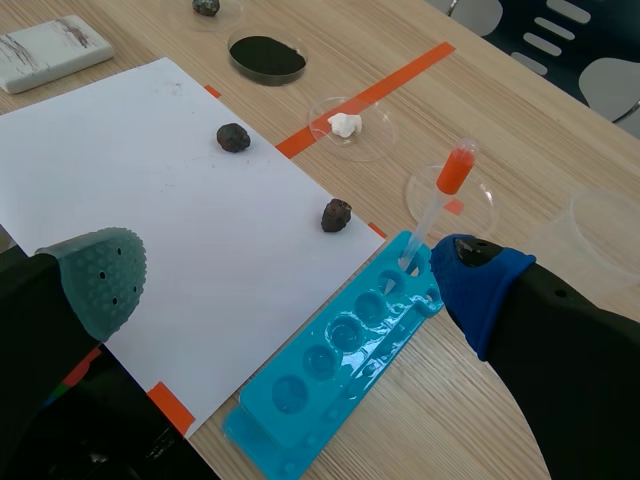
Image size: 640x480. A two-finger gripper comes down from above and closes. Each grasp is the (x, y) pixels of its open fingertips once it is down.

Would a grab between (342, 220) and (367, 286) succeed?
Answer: No

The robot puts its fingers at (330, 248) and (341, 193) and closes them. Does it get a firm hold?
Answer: Yes

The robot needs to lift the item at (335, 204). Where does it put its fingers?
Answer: [[311, 209], [359, 229]]

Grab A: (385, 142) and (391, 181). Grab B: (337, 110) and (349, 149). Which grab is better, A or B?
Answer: B

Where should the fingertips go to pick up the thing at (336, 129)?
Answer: [[312, 129], [377, 128]]

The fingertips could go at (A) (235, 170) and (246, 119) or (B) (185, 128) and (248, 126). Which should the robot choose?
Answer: A

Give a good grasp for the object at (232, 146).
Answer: [[201, 145], [263, 137]]

